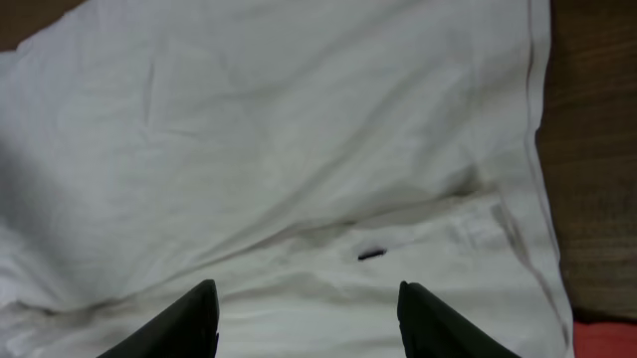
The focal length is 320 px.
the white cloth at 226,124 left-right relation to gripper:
left
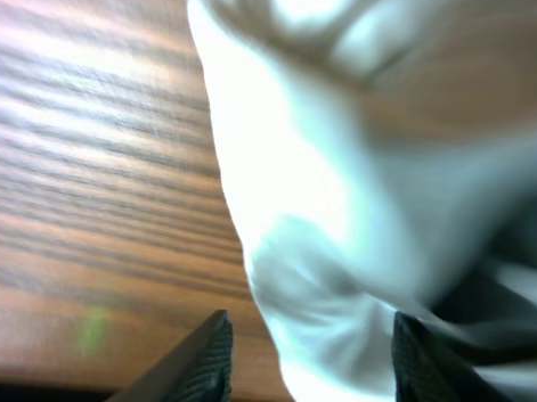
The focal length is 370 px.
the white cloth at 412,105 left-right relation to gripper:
right
